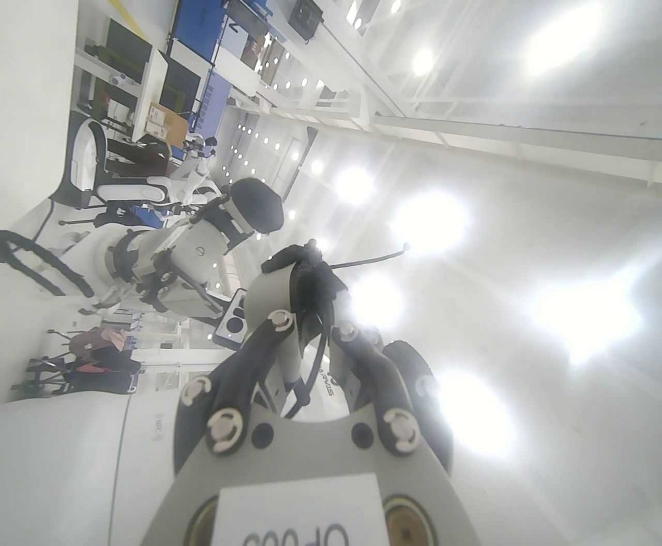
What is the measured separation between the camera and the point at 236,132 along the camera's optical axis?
22.754ft

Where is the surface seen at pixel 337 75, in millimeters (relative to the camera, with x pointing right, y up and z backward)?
(381, 3804, -4490)

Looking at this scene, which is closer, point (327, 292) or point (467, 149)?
point (327, 292)

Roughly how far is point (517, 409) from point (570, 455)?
395 mm

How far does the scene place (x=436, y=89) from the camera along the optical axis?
3.467 m

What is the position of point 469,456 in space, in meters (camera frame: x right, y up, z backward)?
(1.582, -1.931, -2.409)

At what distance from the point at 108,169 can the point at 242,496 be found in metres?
2.781

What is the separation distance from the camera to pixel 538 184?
7.924ft

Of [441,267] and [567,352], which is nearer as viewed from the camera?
[567,352]

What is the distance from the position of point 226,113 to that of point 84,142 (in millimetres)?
6248

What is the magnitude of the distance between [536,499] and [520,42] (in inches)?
181.30

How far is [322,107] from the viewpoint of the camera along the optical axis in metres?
5.145

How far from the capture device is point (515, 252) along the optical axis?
244.0 cm

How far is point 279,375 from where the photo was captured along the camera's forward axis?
89mm

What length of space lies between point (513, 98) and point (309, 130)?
4.470m

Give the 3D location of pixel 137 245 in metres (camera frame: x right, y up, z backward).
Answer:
(-0.171, 0.024, -0.218)

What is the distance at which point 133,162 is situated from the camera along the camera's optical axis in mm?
2167

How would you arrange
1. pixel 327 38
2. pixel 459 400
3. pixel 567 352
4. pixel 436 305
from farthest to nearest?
pixel 327 38 → pixel 436 305 → pixel 459 400 → pixel 567 352

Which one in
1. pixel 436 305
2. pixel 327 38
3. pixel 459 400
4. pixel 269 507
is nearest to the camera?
pixel 269 507

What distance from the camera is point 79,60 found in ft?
4.460

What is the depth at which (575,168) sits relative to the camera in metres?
2.184

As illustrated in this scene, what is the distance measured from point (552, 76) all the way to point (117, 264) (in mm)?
3880

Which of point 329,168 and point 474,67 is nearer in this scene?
point 474,67
